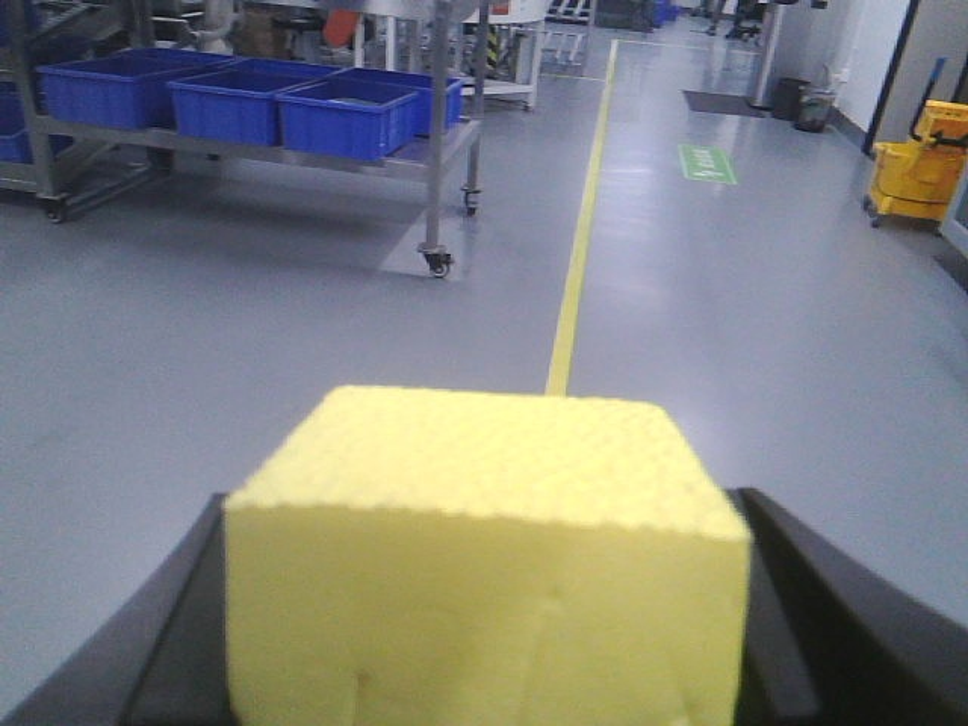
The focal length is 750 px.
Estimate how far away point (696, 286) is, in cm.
267.4
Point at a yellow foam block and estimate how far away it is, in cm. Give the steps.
Location: (484, 561)
Opposite edges: (227, 555), (749, 555)
Size in the image = 749 − 227 = 522 px
Physical size ≈ 5.1 cm
Depth = focal length × physical size ÷ size in the image = 750 × 5.1 ÷ 522 = 7.3 cm
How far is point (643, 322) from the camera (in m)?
2.422
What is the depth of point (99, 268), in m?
2.498
